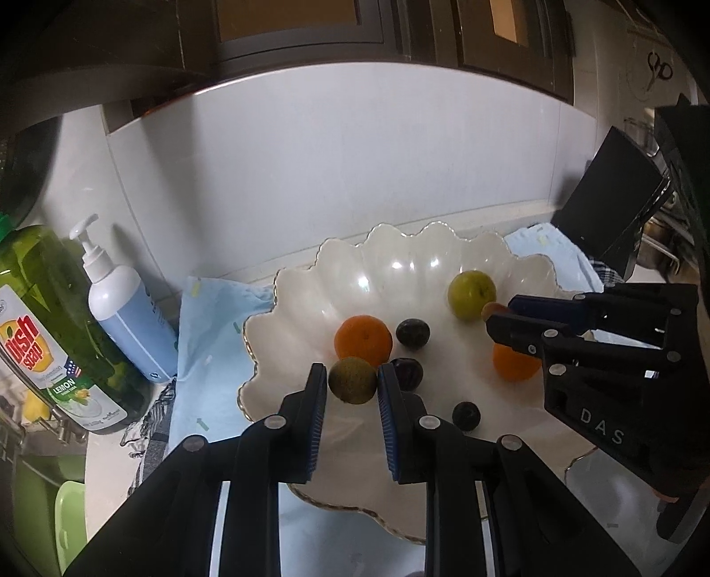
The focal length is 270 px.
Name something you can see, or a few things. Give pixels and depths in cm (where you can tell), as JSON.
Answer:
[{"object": "white pump bottle", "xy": [127, 311], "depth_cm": 17.1}, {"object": "round brownish-green fruit", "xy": [353, 381], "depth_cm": 11.2}, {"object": "white bowl", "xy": [284, 311], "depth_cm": 22.4}, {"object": "light blue cloth", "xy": [213, 337], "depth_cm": 25.6}, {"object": "green dish soap bottle", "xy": [53, 329]}, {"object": "green apple", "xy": [471, 295], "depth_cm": 22.8}]

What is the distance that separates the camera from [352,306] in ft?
0.883

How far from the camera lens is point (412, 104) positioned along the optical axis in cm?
21.8

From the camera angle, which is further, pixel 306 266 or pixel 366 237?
pixel 366 237

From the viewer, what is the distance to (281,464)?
2.57 inches

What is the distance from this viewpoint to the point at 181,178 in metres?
0.189

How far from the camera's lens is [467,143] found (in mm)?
264

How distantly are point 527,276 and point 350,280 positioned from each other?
0.180 meters

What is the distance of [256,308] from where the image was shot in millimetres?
271

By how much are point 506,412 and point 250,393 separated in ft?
0.613

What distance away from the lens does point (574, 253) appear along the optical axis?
294mm

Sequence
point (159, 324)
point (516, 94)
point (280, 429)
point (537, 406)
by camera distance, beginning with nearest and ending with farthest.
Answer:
point (280, 429) < point (537, 406) < point (159, 324) < point (516, 94)

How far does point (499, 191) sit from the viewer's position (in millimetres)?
326

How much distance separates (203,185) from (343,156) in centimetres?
13.4

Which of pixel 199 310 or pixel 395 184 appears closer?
pixel 199 310

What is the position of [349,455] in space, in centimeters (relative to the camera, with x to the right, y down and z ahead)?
(-0.2, 9.7, 15.3)

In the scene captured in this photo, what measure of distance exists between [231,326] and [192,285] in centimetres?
6.1

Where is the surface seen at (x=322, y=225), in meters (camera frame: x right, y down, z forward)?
(-0.031, -0.079, 0.274)
